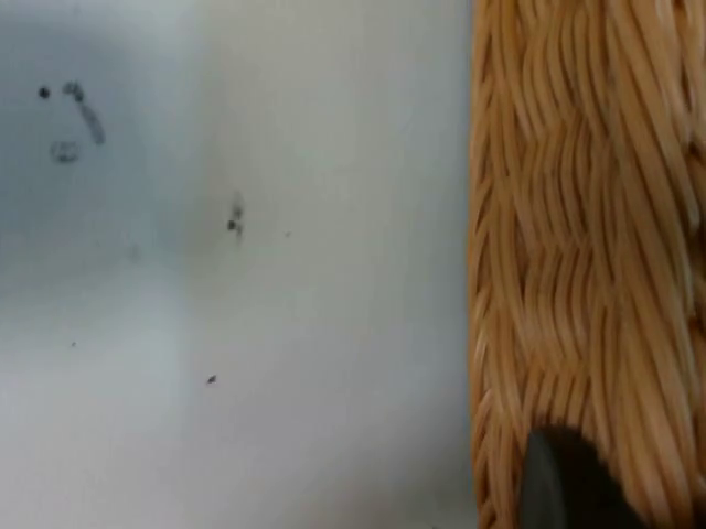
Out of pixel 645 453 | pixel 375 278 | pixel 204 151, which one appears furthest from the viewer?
pixel 375 278

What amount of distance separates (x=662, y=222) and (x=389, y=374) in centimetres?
9.0

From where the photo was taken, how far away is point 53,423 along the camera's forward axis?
117mm

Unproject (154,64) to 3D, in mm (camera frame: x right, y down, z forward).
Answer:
(-39, -41, 133)

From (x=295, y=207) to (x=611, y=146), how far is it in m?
0.07

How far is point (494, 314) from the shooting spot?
126 mm

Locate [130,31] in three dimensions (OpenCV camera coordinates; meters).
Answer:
(-0.043, -0.047, 0.130)

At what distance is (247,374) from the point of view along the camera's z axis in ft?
0.47

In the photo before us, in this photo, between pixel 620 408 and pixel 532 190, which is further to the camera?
pixel 532 190

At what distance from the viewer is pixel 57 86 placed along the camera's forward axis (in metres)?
0.12

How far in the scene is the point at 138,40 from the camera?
13.1 cm

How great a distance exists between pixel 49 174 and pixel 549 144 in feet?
0.28

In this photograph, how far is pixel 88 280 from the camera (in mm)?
119

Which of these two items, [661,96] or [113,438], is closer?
[661,96]

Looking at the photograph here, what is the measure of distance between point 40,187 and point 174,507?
64 millimetres

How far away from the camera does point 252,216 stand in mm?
143

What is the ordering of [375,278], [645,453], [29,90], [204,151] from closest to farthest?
[645,453] → [29,90] → [204,151] → [375,278]

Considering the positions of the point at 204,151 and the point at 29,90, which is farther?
the point at 204,151

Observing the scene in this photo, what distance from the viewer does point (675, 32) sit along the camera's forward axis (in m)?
0.10

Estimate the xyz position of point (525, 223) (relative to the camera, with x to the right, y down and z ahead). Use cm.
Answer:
(3.0, -0.9, 11.9)

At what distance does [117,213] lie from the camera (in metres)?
0.12

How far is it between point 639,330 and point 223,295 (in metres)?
0.08

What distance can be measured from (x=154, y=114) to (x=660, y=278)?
0.09 m
